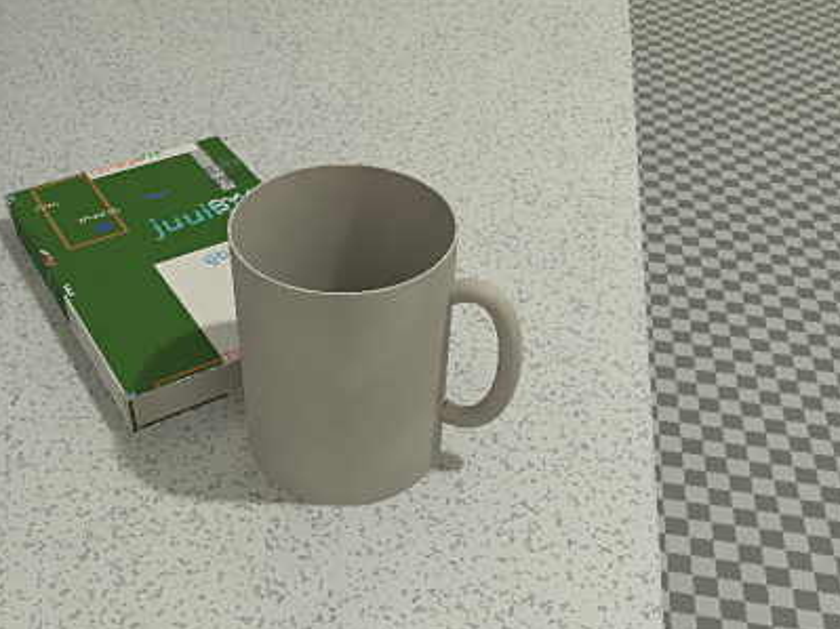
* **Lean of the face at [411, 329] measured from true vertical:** 0 deg
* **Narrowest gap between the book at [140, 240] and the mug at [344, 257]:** 0.4 centimeters
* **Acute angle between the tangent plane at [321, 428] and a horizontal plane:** 90 deg
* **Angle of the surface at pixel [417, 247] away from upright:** 0 deg
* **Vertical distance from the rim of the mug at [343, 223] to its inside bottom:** 11.0 centimeters
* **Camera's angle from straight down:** 51 deg
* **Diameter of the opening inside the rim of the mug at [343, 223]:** 8.8 centimeters
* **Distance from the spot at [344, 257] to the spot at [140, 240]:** 14.4 centimeters
